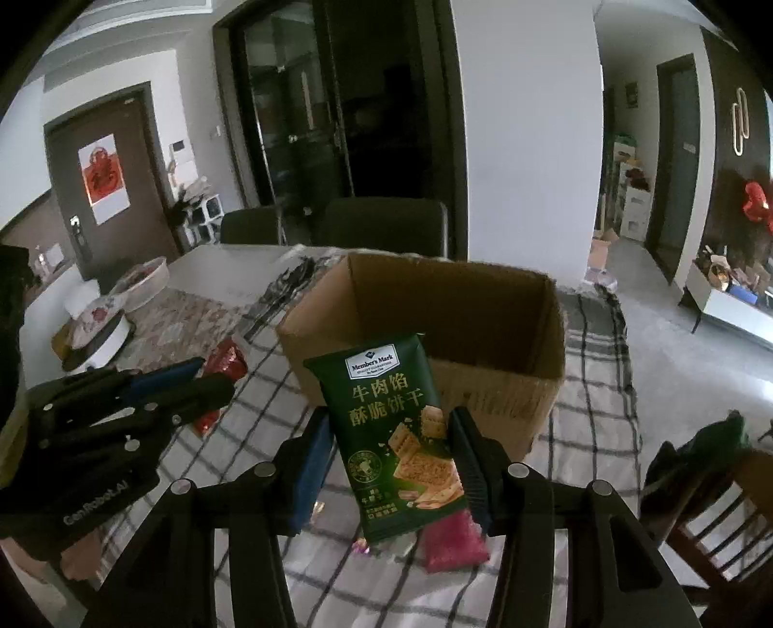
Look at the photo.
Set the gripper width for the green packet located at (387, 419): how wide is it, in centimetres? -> 4.2 cm.
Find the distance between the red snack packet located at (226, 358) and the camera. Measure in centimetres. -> 13.7 cm.
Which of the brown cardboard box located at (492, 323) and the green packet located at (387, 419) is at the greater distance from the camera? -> The brown cardboard box.
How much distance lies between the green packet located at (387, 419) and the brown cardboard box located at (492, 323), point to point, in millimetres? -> 243 mm.
